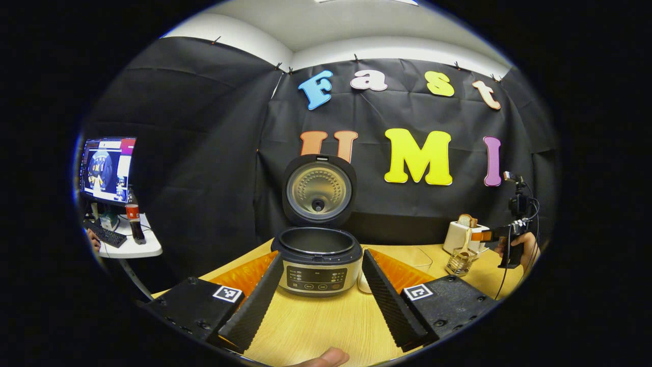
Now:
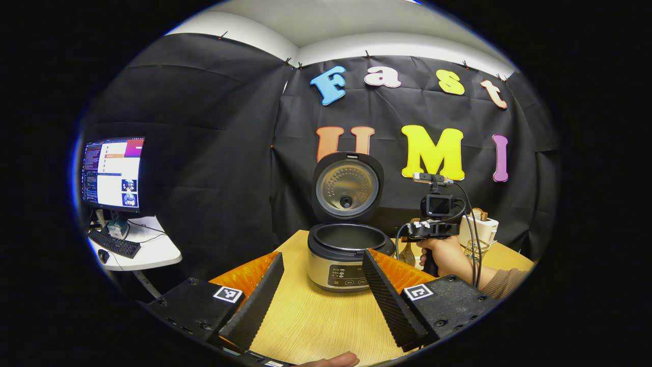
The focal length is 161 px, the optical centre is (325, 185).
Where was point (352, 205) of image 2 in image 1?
[324, 208]
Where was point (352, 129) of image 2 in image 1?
[336, 134]
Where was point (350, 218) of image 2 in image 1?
[323, 222]
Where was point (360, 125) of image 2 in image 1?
[344, 129]
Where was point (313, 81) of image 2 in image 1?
[300, 86]
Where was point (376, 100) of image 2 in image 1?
[361, 104]
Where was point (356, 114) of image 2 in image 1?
[341, 118]
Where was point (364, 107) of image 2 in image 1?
[349, 111]
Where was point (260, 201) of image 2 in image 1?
[243, 204]
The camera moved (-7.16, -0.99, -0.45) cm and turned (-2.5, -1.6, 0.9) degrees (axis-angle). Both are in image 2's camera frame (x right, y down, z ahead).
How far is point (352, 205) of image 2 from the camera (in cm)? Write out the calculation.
In image 1: (324, 208)
Lens distortion: small
Without the rotation = (324, 208) rotated by (2.5, 1.6, -0.9) degrees = (329, 201)
Disparity in x = 329 - 352 = -23 px
Pixels from centre = 329 - 325 = 4 px
Depth = (focal length · move right - pixels from centre · move ahead) / disparity = (161 · (-7.16) - 4 · (-0.45)) / (-23) = (-1152.76 - (-1.8)) / (-23) = -1150.96 / (-23) = 50.0 cm
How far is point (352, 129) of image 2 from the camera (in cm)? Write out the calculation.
In image 1: (336, 134)
Lens distortion: too large to triangulate
Estimated depth ≈ 80.8 cm
